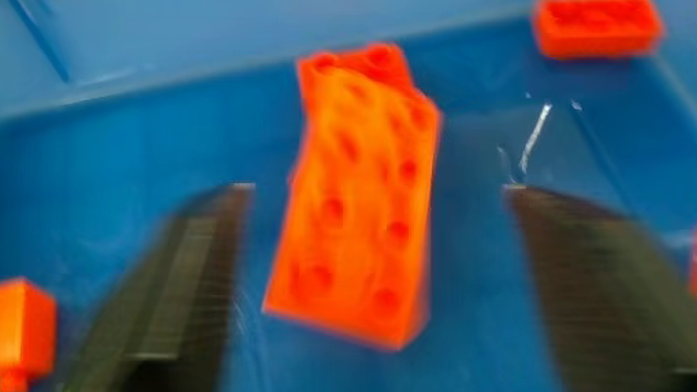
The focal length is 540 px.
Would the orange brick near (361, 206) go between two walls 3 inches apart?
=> Yes.
